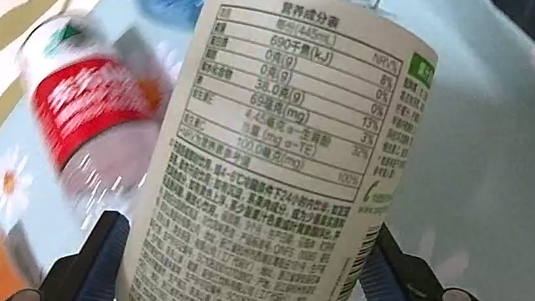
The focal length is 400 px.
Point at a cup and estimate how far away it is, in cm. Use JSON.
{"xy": [275, 194], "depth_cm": 7.4}
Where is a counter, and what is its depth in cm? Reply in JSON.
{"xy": [531, 141], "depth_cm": 14.9}
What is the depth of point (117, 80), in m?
0.201
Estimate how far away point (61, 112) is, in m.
0.188
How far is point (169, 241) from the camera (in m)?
0.081
